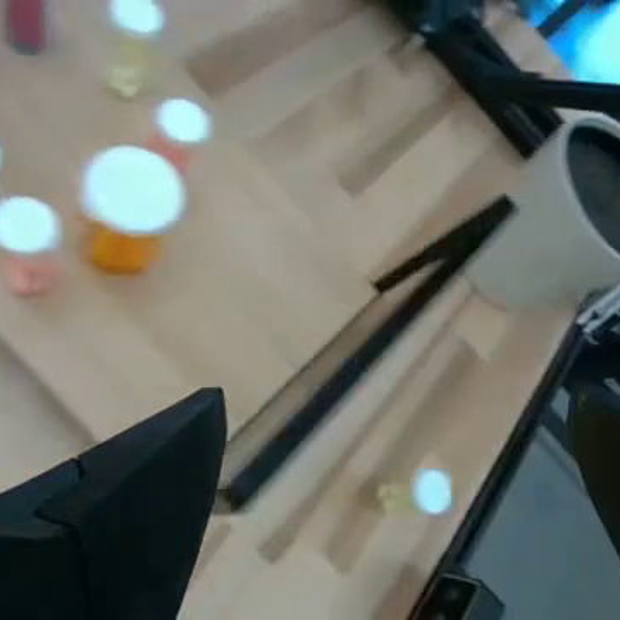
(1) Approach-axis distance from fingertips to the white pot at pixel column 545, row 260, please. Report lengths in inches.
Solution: 12.5 in.
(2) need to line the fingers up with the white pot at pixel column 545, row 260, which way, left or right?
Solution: Right.
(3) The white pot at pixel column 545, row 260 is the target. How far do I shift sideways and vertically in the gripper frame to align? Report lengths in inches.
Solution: Right 5.5 in, down 2.0 in.
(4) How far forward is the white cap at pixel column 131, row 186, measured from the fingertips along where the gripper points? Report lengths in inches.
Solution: 6.6 in.
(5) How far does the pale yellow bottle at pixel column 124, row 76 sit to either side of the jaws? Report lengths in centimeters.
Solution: Left 14.5 cm.
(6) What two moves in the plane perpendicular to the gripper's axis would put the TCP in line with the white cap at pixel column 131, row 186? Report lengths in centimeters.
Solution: Left 11.1 cm, up 2.3 cm.
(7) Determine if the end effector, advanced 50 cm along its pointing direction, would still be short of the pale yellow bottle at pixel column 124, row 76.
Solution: Nope.
